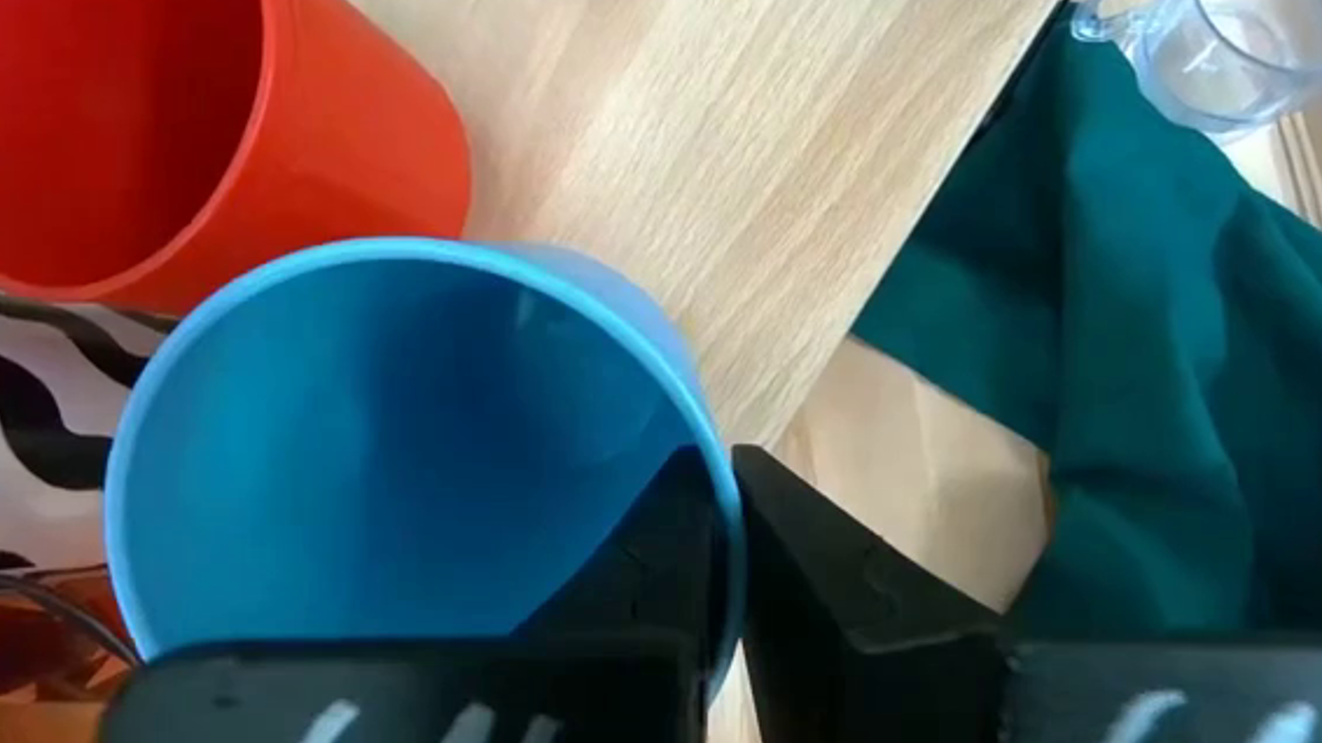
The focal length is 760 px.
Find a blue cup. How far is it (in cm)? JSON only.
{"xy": [409, 417], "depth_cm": 14.3}
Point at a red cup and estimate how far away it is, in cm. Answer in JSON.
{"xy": [176, 125], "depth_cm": 18.2}
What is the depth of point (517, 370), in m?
0.16
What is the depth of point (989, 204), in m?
0.31
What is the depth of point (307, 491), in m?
0.12
